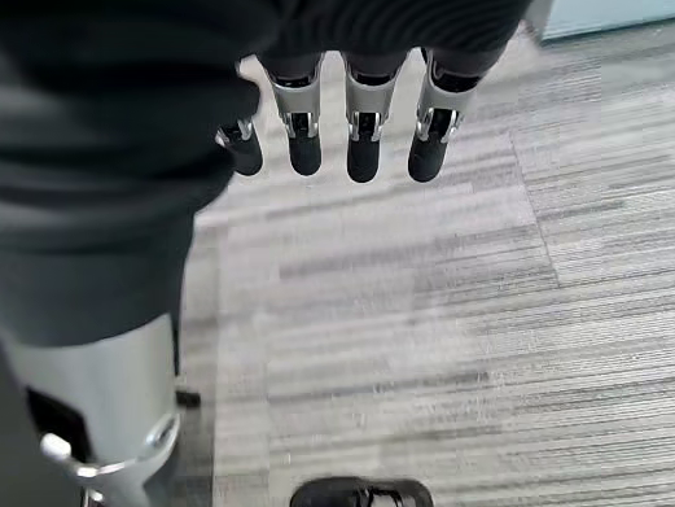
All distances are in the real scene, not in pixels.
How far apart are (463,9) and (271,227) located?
0.66 meters

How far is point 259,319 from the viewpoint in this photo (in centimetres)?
65.4

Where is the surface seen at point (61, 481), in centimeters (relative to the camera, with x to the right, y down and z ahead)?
(-24.1, 20.0, 34.7)

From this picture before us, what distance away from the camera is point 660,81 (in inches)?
25.74

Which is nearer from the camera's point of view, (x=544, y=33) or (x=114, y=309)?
(x=114, y=309)

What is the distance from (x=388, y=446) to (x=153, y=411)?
52.9 centimetres

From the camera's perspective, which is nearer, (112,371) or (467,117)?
(112,371)

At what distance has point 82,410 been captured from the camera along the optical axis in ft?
0.22

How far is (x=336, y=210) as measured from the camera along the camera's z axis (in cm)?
69.9

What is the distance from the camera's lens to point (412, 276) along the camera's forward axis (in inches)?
24.59

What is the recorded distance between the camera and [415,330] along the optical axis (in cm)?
59.3

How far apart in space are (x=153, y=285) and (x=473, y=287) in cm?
58.1

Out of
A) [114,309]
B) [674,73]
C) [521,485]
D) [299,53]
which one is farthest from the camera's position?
[674,73]

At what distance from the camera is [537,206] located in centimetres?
62.3

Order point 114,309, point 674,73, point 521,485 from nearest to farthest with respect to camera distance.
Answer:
1. point 114,309
2. point 521,485
3. point 674,73

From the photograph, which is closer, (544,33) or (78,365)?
(78,365)

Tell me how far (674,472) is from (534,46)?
67.4 centimetres

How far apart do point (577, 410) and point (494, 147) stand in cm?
40.9

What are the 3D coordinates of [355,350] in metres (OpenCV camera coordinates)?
(0.027, 0.145, 0.600)

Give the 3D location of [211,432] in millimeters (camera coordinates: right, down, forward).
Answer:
(-189, 270, 603)

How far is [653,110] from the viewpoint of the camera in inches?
25.13

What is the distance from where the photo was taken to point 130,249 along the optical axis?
6.0 centimetres

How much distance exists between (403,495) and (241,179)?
1.912ft
